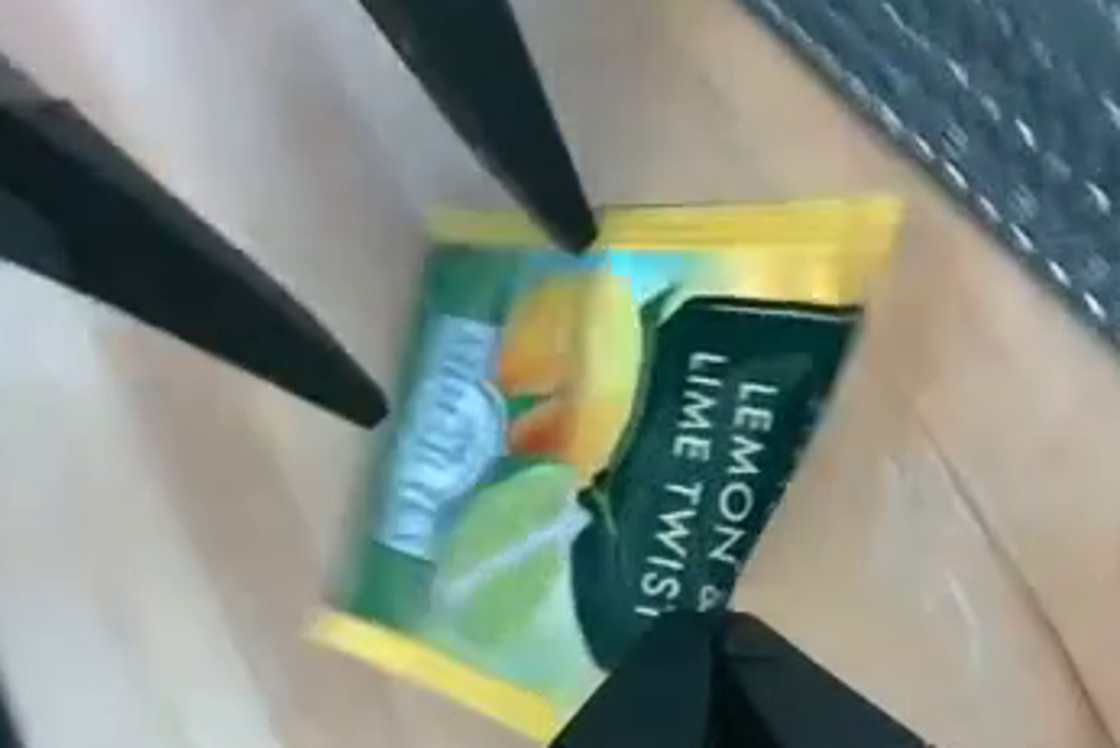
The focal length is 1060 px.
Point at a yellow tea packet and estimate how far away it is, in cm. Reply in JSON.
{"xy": [619, 377], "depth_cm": 13.4}
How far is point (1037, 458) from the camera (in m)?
0.112
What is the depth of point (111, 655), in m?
0.197
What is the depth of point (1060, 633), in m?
0.112
